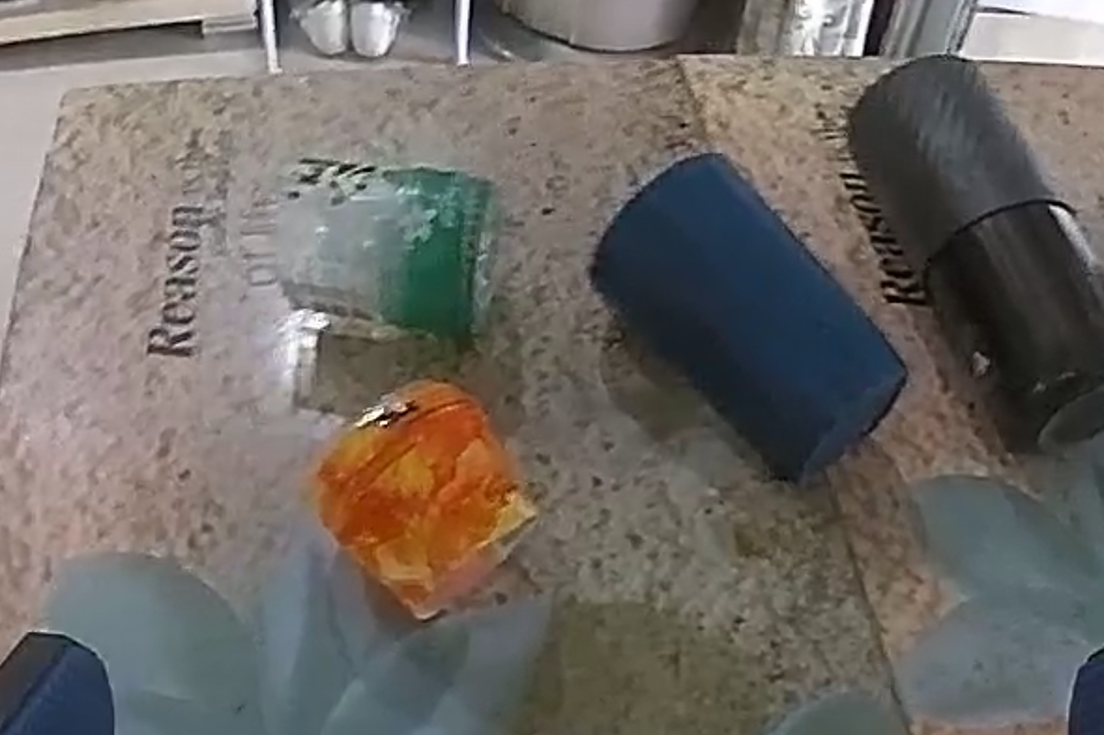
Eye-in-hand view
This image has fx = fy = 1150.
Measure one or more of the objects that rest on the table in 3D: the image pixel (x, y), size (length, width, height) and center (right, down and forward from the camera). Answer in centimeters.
1. orange crumpled packet: [421, 492], [6.0, 5.8, 7.0], [-4.3, 5.5, 39.2] cm
2. green clear plastic cup: [408, 249], [8.7, 4.9, 6.6], [-6.8, -4.0, 46.8] cm
3. blue cylindrical cup: [698, 268], [12.5, 5.8, 7.5], [7.7, -0.9, 45.2] cm

